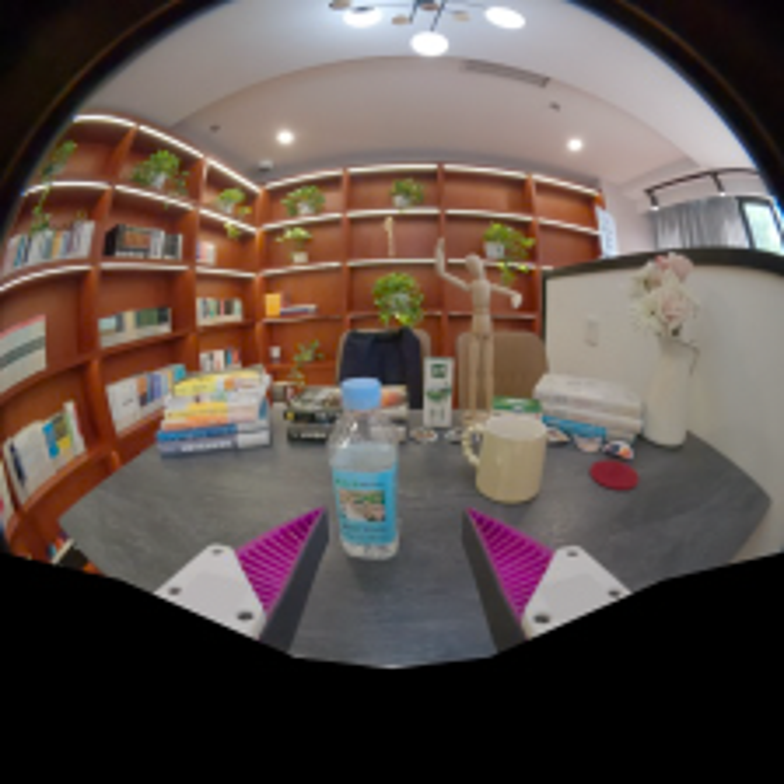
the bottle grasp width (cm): 4.2
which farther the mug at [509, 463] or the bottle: mug
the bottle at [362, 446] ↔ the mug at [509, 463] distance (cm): 16.5
